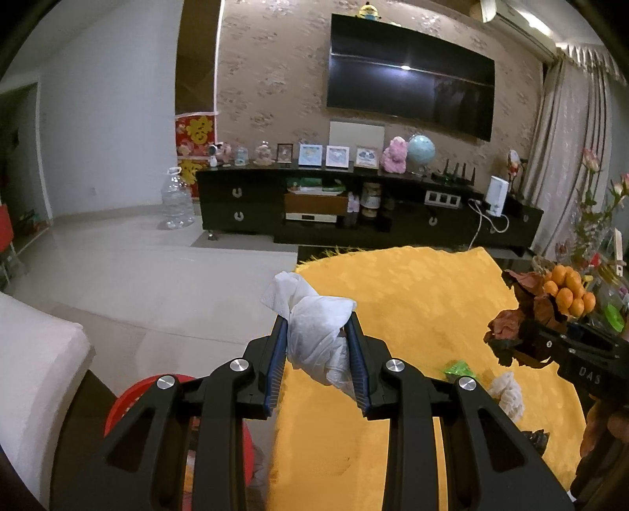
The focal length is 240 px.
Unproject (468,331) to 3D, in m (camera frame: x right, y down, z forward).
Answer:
(0.288, 0.131, 0.376)

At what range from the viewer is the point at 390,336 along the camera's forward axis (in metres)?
0.373

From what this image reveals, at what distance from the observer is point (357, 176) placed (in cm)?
118.0

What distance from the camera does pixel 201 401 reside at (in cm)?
6.2

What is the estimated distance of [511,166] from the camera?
1253mm

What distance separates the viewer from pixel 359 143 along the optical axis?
148.3cm

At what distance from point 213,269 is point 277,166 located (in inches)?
24.79

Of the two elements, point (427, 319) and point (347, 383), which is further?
point (427, 319)

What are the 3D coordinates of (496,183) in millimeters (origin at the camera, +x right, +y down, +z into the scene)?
(1127, -483, 1133)

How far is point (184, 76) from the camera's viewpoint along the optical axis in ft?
3.800

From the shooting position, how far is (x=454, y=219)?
48.93 inches

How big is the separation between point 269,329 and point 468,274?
2.249ft

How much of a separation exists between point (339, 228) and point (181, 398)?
1353 millimetres

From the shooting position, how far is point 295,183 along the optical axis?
4.315 ft

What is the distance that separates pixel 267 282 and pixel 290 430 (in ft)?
2.917

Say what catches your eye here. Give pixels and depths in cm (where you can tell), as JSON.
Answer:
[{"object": "dark TV cabinet", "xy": [354, 204]}, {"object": "green wrapper", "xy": [458, 370], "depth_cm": 28.3}, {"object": "red mesh basket", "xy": [130, 397]}, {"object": "white tissue wad", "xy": [507, 393]}, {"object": "yellow-clothed table", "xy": [413, 299], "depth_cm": 45.1}, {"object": "crumpled white tissue", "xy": [319, 334], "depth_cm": 10.2}]

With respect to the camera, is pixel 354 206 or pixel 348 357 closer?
pixel 348 357

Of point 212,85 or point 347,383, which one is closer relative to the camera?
point 347,383
